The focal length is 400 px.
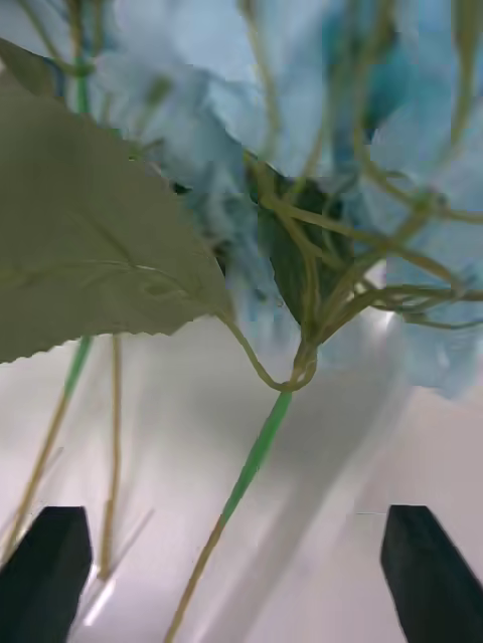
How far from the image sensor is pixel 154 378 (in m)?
0.197

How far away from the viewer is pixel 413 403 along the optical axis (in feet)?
0.716

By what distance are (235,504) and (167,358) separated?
0.080 meters

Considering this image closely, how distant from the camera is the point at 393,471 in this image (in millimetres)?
211

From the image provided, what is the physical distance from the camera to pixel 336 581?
7.83 inches

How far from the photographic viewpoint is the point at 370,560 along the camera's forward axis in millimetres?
203

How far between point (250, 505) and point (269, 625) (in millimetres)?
59

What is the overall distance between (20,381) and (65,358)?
23 millimetres

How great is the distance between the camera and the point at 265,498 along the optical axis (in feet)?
0.644

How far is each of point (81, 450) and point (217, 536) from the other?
7.8 cm

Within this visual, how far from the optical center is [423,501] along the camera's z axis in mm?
210

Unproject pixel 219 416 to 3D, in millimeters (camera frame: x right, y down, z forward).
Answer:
(-10, 48, 198)

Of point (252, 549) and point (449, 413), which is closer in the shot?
point (252, 549)

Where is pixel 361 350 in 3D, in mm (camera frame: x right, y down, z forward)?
(66, 15, 214)

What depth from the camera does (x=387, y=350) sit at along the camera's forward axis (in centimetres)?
21.8

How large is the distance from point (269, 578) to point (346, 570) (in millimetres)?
41

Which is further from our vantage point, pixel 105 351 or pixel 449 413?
pixel 449 413

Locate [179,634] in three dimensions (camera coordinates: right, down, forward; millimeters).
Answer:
(-28, 147, 183)

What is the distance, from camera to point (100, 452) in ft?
0.619

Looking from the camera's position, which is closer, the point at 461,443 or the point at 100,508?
the point at 100,508

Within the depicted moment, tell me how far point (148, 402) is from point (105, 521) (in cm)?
5.9
